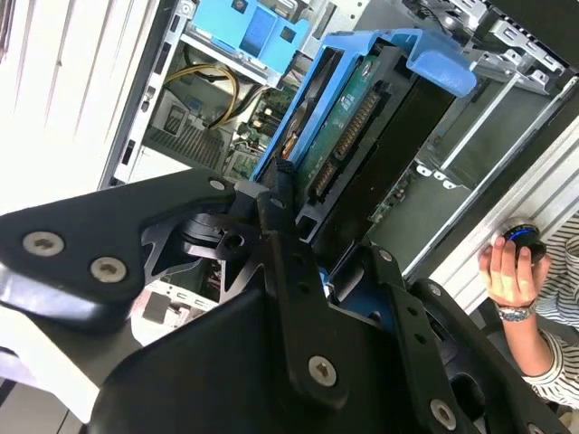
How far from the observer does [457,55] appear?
102mm

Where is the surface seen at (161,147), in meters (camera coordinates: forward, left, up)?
(0.352, 0.124, 0.066)

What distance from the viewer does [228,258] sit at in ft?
0.358

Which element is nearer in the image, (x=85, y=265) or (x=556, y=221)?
(x=85, y=265)

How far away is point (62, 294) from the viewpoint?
0.198 feet

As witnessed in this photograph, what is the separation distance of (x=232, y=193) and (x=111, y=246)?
4.5 cm

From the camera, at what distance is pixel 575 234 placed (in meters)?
0.790

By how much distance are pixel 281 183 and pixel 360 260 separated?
4.2 centimetres

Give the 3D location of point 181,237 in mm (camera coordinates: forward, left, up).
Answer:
(104, 31, -6)

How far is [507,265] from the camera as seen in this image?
559mm

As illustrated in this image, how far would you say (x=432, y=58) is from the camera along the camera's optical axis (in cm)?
10.0

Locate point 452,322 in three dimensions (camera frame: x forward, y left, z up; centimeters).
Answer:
(10.6, -4.9, -3.2)

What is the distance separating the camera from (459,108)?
0.484 meters

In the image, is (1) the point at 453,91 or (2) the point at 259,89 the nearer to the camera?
(1) the point at 453,91

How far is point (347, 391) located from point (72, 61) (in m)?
0.526

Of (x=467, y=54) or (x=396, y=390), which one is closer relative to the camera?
(x=396, y=390)

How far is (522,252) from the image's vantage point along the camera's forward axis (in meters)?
0.544

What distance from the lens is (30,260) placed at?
0.062 meters

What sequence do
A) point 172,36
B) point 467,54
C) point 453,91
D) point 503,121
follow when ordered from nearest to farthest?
point 453,91 < point 172,36 < point 467,54 < point 503,121

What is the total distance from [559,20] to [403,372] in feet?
1.119

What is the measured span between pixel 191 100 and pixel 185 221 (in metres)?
0.402

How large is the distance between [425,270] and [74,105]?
491mm

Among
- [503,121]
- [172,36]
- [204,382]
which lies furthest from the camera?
[503,121]
